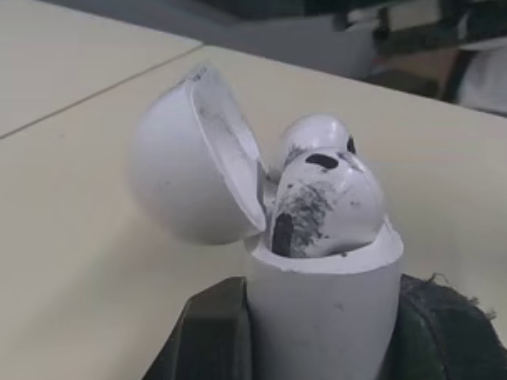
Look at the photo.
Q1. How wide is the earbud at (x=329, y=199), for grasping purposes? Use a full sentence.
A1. The earbud at (x=329, y=199) is approximately 1.3cm in width.

